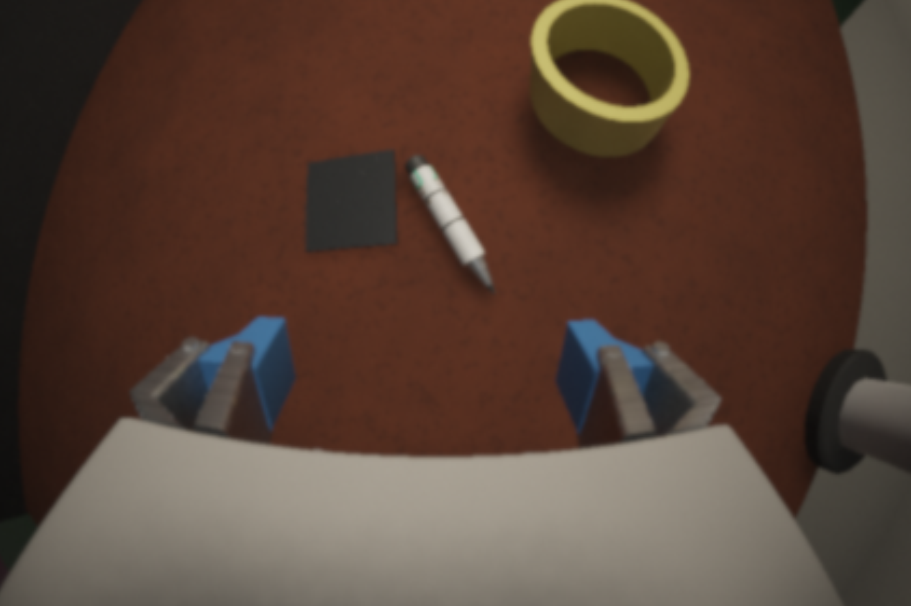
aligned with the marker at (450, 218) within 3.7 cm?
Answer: yes
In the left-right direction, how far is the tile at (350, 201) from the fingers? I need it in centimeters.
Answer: Close to 5 cm left.
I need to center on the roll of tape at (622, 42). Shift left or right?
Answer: right
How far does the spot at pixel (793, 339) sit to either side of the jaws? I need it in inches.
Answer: About 10 in right, I think.
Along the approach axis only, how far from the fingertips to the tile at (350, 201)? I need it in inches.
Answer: About 6 in.
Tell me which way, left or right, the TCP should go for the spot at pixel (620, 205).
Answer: Right!
